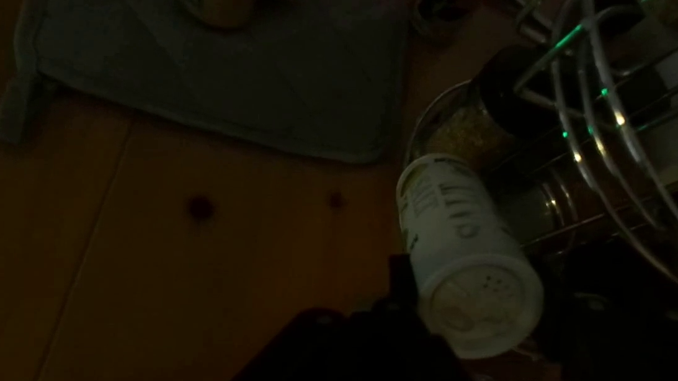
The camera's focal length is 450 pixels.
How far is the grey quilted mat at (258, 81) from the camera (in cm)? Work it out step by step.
True span ≈ 21.5 cm
Opposite edges: (10, 81), (401, 81)
Span in the image = 401 − 10 = 391 px
Depth = focal length × true span ÷ span in the image = 450 × 21.5 ÷ 391 = 24.7 cm
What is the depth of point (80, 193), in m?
0.22
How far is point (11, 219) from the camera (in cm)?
20.9
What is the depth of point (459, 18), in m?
0.33
